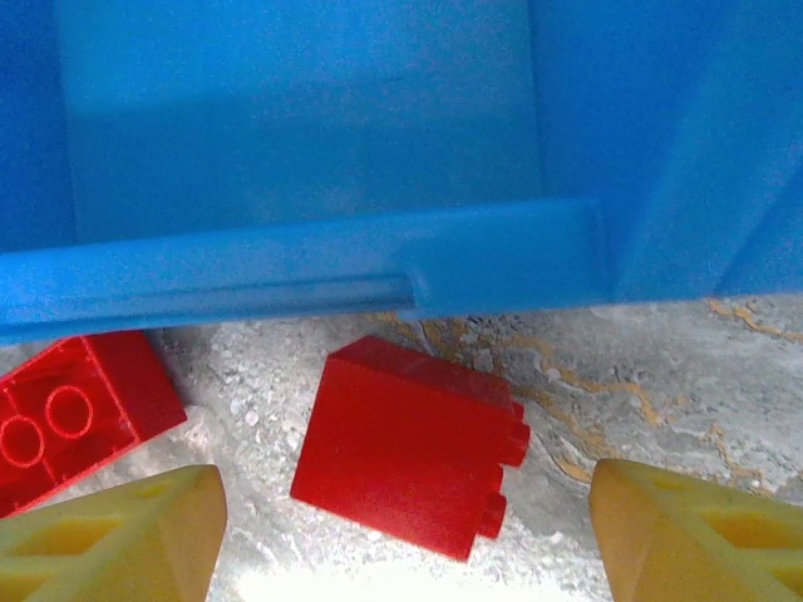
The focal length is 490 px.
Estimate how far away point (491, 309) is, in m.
0.07
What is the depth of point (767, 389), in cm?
11.3
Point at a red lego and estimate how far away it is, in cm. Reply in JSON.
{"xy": [410, 435], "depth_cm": 9.6}
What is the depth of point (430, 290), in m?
0.07
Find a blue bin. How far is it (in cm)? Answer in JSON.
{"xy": [216, 159], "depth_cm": 12.8}
